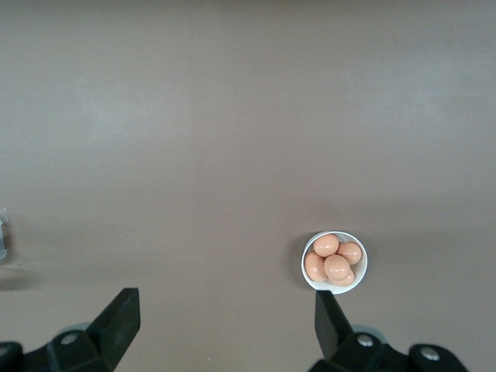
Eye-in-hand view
Operator: Which lateral direction should the white bowl located at x=359, y=269 be displaced in so that it is horizontally centred in the frame, the camera remaining stationary?
Robot: left
Operator: is the robot hand on the right or left of the egg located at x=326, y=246 in this shot?
Robot: left
Operator: Does moving the gripper forward 90 cm result in the fingertips passing the white bowl located at x=359, y=269? (yes/no)
Robot: yes
Operator: After the gripper moves 20 cm in its pointing direction, are the fingertips beyond the point level with the egg? (yes/no)
Robot: no
